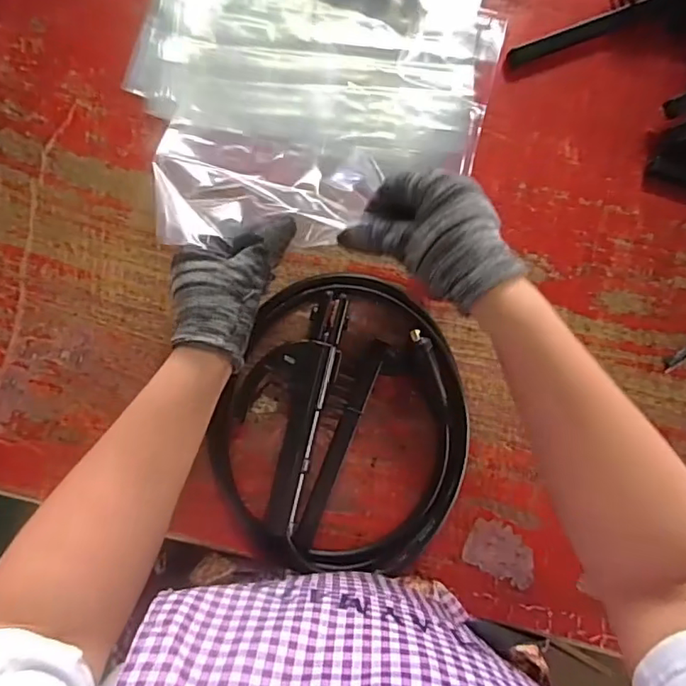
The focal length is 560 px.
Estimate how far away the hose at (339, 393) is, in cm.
46.2
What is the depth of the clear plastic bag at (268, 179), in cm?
41.9
